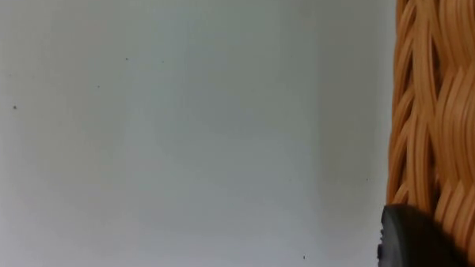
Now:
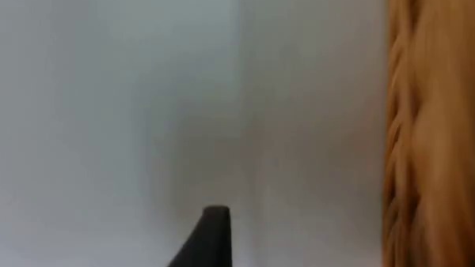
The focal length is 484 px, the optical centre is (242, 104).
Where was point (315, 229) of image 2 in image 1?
[315, 33]
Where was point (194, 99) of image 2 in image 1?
out of view
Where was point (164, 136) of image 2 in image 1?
out of view
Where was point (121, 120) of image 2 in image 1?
out of view
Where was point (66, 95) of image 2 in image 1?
out of view
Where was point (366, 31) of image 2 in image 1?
out of view
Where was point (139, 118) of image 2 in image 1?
out of view
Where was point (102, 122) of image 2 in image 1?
out of view
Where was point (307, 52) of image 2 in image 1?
out of view
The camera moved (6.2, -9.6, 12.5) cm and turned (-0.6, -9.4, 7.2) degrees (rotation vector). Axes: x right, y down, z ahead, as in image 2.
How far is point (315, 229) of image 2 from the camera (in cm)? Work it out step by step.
In image 1: (315, 33)
Lens distortion: small
Corrected for the turn = (315, 33) rotated by (0.6, 9.4, -7.2) degrees = (389, 11)
Parallax in y = 11 - 229 = -218 px
Pixels from centre = 11 - 104 = -93 px
Depth = (focal length * move down - pixels from centre * move ahead) / parallax = (484 * (-9.6) - (-93) * 12.5) / (-218) = (-4646.4 - (-1162.5)) / (-218) = -3483.9 / (-218) = 16.0 cm
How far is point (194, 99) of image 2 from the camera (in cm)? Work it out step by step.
In image 1: out of view, so can't triangulate
Depth by eye: about 15.0 cm
